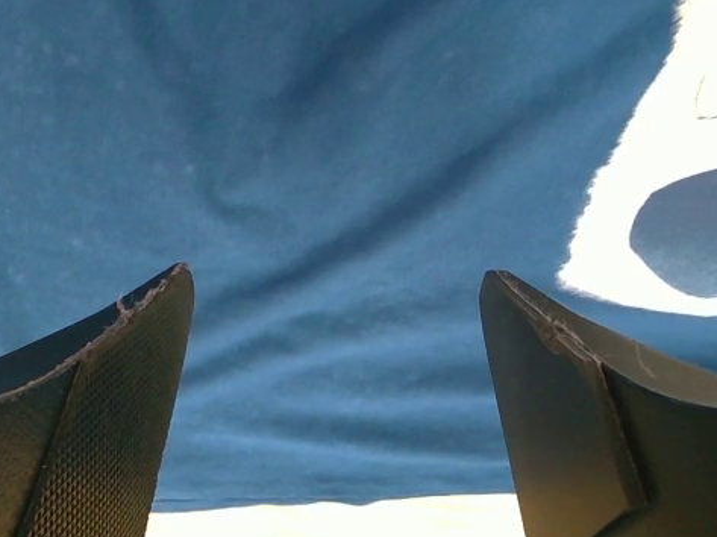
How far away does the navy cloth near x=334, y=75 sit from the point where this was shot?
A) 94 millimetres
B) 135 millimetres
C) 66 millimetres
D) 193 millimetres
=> D) 193 millimetres
